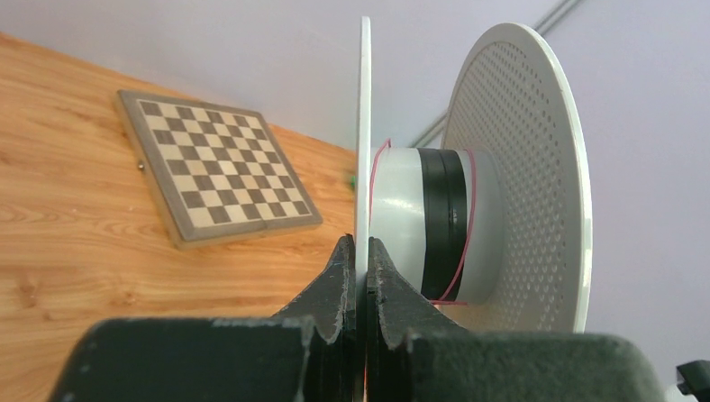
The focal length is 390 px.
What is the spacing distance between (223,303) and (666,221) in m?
0.80

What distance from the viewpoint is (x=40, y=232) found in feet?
1.44

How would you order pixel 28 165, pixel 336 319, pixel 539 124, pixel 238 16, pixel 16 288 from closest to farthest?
pixel 336 319 < pixel 539 124 < pixel 16 288 < pixel 28 165 < pixel 238 16

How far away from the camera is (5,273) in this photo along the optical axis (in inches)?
15.53

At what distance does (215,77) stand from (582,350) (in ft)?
2.67

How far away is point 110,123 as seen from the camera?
1.959ft

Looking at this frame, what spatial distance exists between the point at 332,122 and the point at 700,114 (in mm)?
750

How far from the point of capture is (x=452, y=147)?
23.2 cm

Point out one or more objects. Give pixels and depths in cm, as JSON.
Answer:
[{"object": "spool", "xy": [517, 188], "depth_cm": 14.8}]

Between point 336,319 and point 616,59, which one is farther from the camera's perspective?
point 616,59

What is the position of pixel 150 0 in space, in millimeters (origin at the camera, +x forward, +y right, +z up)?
(608, -317, 312)

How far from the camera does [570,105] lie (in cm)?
11.7

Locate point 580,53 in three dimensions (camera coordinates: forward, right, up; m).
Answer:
(0.875, 0.519, 0.339)

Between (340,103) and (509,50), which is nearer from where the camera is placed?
(509,50)

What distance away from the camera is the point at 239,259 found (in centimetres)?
59.5

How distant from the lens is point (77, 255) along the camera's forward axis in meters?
0.45

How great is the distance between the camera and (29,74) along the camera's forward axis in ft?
1.83

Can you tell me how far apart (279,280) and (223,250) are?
9.9 centimetres
